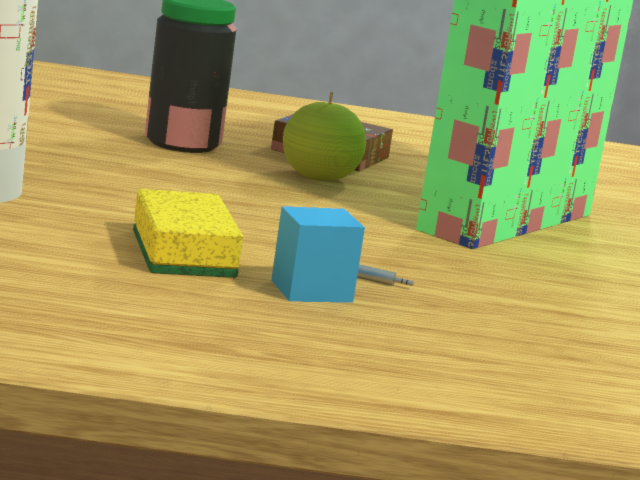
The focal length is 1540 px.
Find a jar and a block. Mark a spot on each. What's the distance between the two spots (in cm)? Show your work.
Jar: at (191, 75), depth: about 129.4 cm
Block: at (317, 254), depth: about 99.0 cm
Gap in the image plane: about 18.2 cm
Depth gap = 129.4 - 99.0 = 30.4 cm
Total distance = sqrt(gap in the image plane^2 + depth gap^2) = sqrt(18.2^2 + 30.4^2) = 35.4 cm
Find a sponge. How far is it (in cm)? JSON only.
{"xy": [187, 234], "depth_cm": 100.5}
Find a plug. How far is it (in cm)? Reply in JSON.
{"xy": [381, 276], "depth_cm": 105.2}
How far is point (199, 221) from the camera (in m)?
1.027
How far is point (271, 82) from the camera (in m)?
4.379
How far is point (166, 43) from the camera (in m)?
1.294
